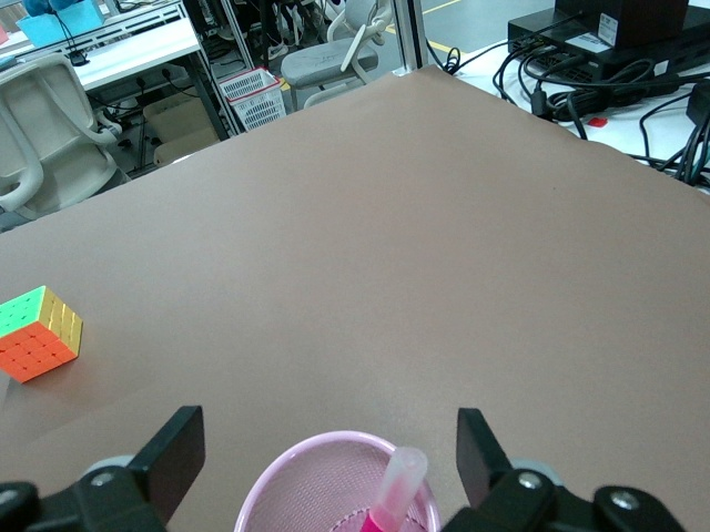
<question>Gripper fingertips — closer to the light pink cup or the pink marker? Use a full sentence.</question>
<answer>The hand is nearer to either the light pink cup or the pink marker, and that one is the pink marker.</answer>
<question>Relative to the gripper, is the colourful puzzle cube on the left? Write 1 for yes and 0 for no.</question>
<answer>1</answer>
<question>Going 15 cm along the direction the fingers point: short of the colourful puzzle cube still? Write 1 for yes and 0 for no.</question>
<answer>1</answer>
